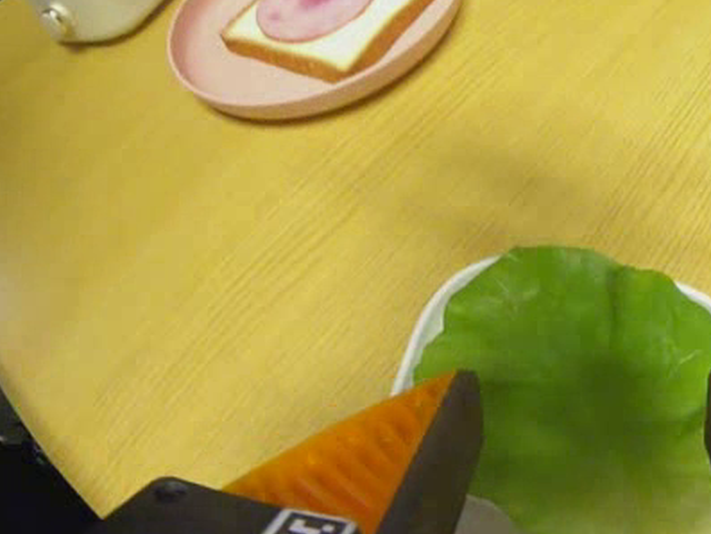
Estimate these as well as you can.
(1) How far from the plate at 221,45 is the table at 701,101?
Solution: 304 millimeters
(2) The table at 701,101 and the plate at 221,45: which is further from the camera?
Solution: The plate
(3) How far from the camera would you say point 351,224 is?
Solution: 288 millimeters
(4) What depth does the camera see point 192,42 at?
Solution: 361 millimeters
(5) Can you tell how far point 274,284 is from the camera?
Solution: 286 millimeters
